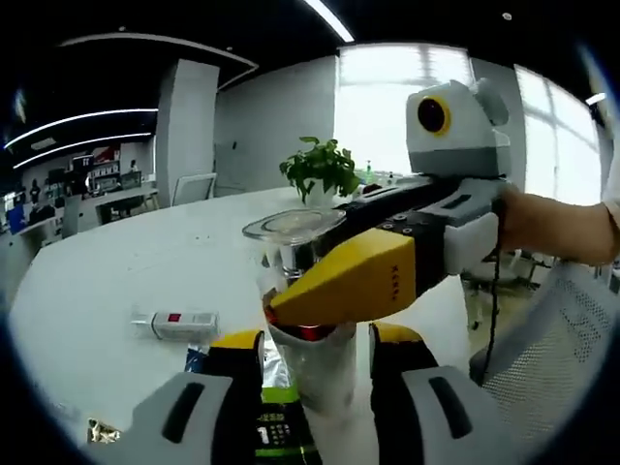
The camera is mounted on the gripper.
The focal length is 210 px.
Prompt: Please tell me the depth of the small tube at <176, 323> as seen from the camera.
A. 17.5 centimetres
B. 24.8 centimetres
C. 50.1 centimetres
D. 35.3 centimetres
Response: A. 17.5 centimetres

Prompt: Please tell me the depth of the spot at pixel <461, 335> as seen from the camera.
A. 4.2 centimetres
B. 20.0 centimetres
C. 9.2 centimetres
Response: B. 20.0 centimetres

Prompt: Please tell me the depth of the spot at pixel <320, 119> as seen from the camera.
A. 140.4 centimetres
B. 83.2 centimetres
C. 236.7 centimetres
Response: C. 236.7 centimetres

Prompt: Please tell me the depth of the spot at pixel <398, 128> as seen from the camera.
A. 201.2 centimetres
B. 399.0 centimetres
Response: A. 201.2 centimetres

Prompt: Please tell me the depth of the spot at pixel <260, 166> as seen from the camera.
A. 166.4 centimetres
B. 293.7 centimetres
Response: B. 293.7 centimetres

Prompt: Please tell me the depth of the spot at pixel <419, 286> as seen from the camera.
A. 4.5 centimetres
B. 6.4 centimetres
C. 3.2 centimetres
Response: B. 6.4 centimetres

